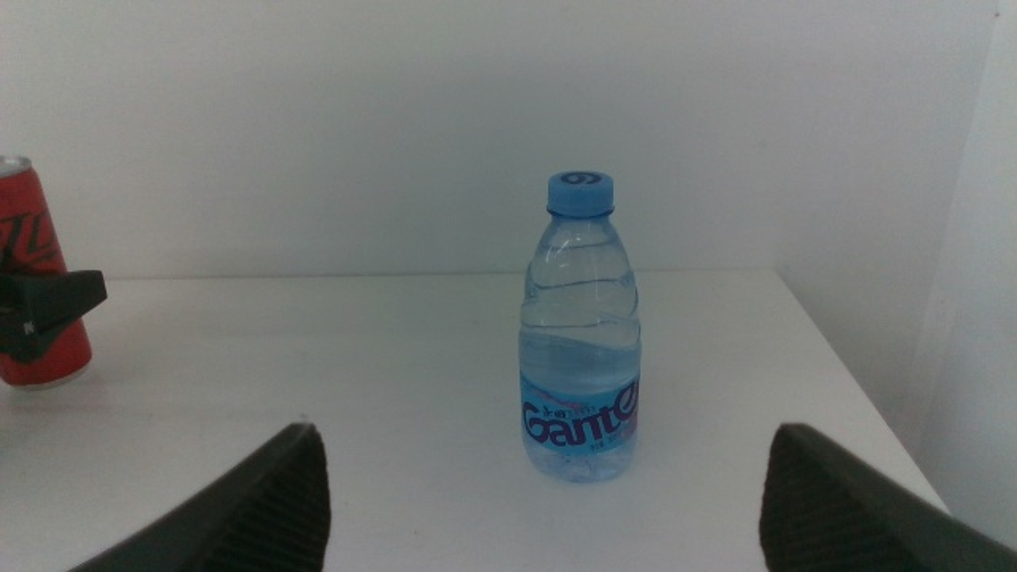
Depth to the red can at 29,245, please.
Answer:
approximately 0.46 m
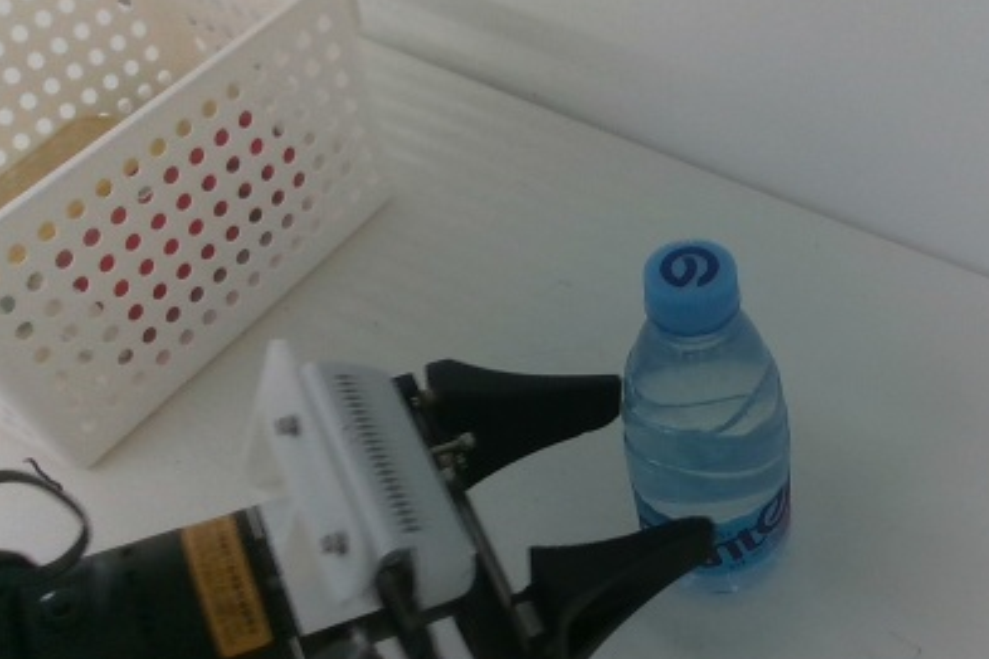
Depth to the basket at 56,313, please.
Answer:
approximately 0.48 m
